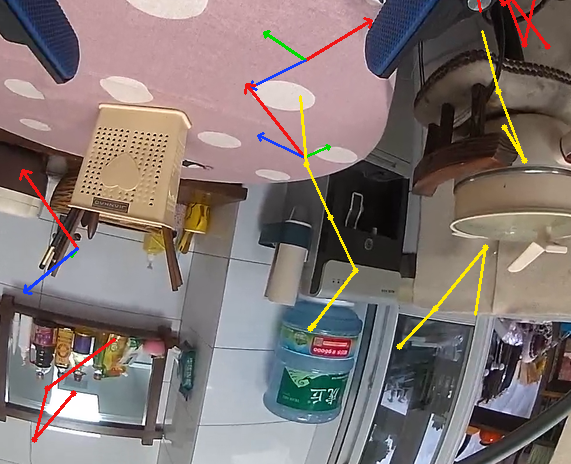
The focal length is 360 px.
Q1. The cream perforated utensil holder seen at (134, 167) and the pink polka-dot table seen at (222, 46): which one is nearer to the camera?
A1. The pink polka-dot table.

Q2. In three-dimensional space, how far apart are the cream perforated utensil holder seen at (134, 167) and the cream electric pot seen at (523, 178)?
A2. About 21.9in.

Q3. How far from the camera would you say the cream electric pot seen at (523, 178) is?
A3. About 17.5in.

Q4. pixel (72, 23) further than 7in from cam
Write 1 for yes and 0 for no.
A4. 1

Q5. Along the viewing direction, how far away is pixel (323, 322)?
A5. About 41.1in.

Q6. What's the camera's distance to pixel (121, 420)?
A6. About 51.1in.

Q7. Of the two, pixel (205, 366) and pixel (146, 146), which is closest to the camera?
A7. Pixel (146, 146).

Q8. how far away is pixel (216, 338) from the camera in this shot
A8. About 43.5in.

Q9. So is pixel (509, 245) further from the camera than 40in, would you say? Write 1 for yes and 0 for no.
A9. 0

